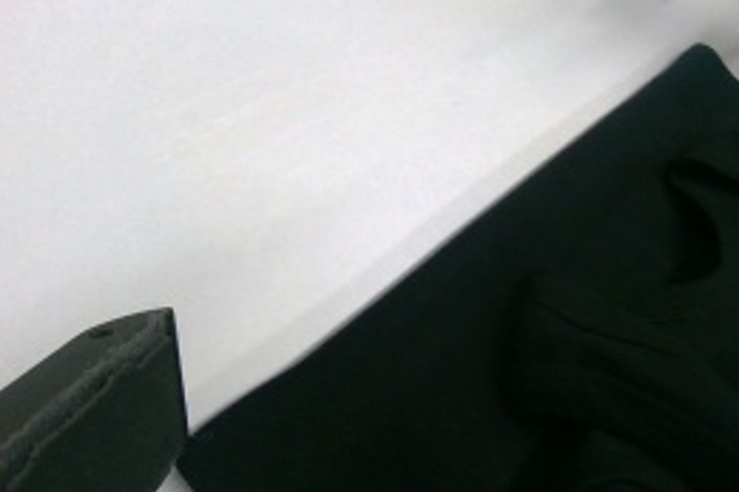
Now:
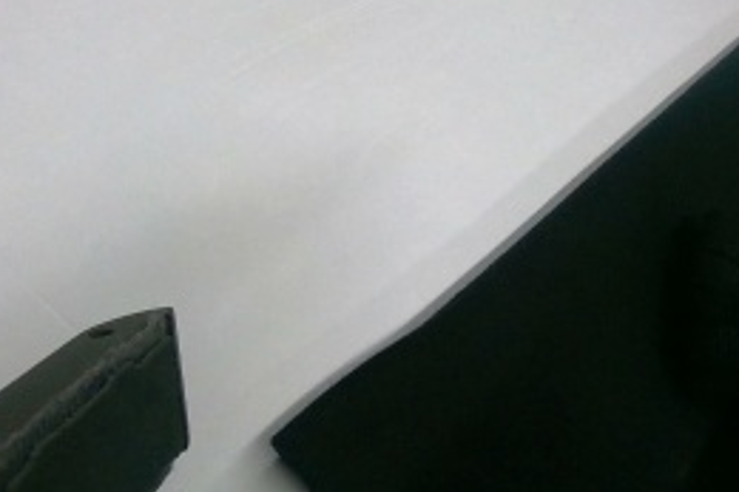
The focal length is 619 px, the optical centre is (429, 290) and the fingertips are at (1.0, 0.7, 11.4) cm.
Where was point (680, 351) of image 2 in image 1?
[508, 381]
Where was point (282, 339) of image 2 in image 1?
[193, 374]
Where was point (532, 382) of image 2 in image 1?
[389, 409]
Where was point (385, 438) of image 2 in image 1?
[267, 459]
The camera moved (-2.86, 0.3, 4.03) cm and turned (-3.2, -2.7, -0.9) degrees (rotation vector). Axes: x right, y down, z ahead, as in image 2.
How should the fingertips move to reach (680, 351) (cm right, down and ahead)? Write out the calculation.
Match in image 1: (508, 381)
Lens distortion: small
Without the rotation = (508, 381) rotated by (3.2, 2.7, 0.9) degrees = (536, 348)
Disparity in x = 536 - 680 = -144 px
Pixels from centre = 536 - 429 = 107 px
Depth = (focal length · move right - pixels from centre · move ahead) / disparity = (619 · (-2.86) - 107 · 4.03) / (-144) = (-1770.34 - 431.21) / (-144) = -2201.55 / (-144) = 15.3 cm
Right of the camera = (x - centre x) · depth / focal length = (680 - 429) · 15.3 / 619 = 6.2 cm
Down from the camera = (y - centre y) · depth / focal length = (351 - 290) · 15.3 / 619 = 1.5 cm
Offset = (right, down, depth) - fingertips = (6.2, 1.5, 15.3) - (1.0, 0.7, 11.4) = (5.2, 0.8, 3.9) cm
Between the fingers? no
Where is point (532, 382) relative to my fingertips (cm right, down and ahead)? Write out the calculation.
Match in image 1: (389, 409)
Lens distortion: small
Without the rotation = (389, 409) rotated by (3.2, 2.7, 0.9) degrees = (417, 373)
Disparity in x = 417 - 532 = -115 px
Pixels from centre = 417 - 429 = -12 px
Depth = (focal length · move right - pixels from centre · move ahead) / disparity = (619 · (-2.86) - (-12) · 4.03) / (-115) = (-1770.34 - (-48.36)) / (-115) = -1721.98 / (-115) = 15.0 cm
Right of the camera = (x - centre x) · depth / focal length = (532 - 429) · 15.0 / 619 = 2.5 cm
Down from the camera = (y - centre y) · depth / focal length = (382 - 290) · 15.0 / 619 = 2.2 cm
Offset = (right, down, depth) - fingertips = (2.5, 2.2, 15.0) - (1.0, 0.7, 11.4) = (1.5, 1.5, 3.6) cm
Between the fingers? no
